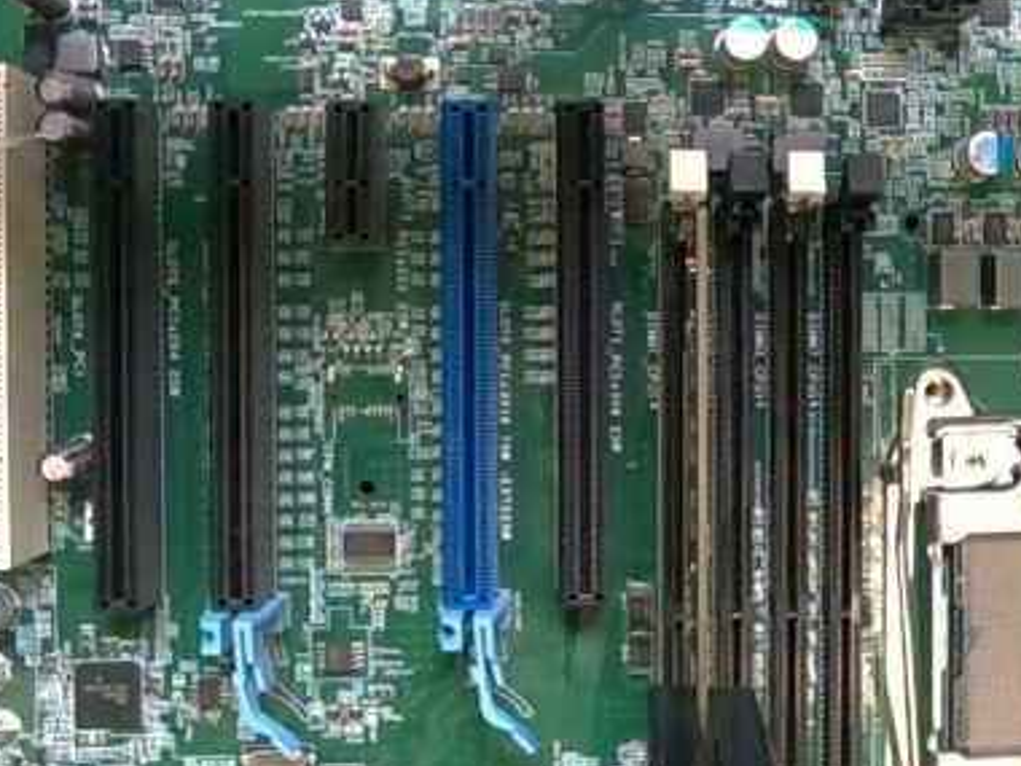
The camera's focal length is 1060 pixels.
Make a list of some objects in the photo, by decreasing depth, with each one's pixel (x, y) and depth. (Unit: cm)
- black PCIe slot: [581, 213], 19.6 cm
- black PCIe slot: [243, 514], 19.1 cm
- black RAM slot: [127, 286], 18.9 cm
- blue PCIe slot: [471, 608], 18.8 cm

